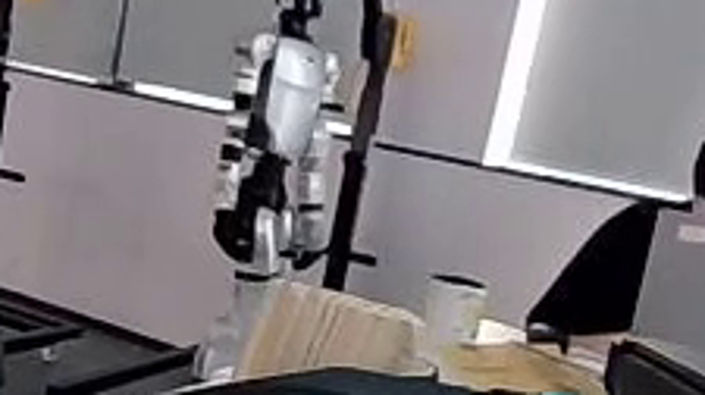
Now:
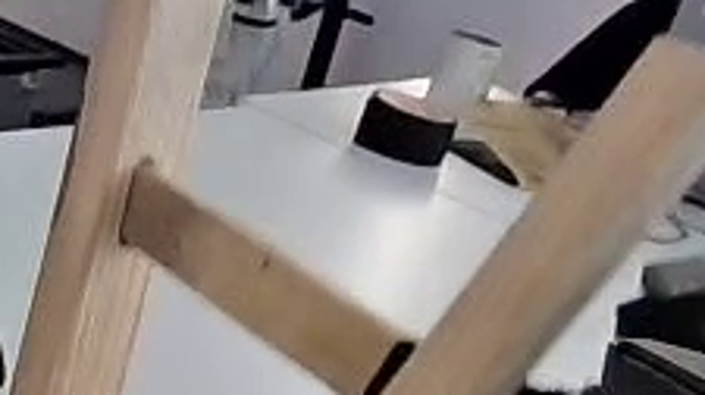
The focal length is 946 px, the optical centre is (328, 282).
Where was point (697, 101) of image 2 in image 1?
moved
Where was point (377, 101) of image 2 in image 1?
hidden
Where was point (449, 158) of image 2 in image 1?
out of view
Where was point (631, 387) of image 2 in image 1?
on the gripper
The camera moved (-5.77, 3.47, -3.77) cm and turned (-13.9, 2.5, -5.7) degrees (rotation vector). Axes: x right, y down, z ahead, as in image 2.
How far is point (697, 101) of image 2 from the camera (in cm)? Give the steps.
Match in image 1: it moved, so can't triangulate
Estimated depth ~ 21.3 cm
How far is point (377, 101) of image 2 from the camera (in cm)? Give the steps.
Match in image 1: hidden, so can't triangulate
Estimated depth ~ 90.9 cm
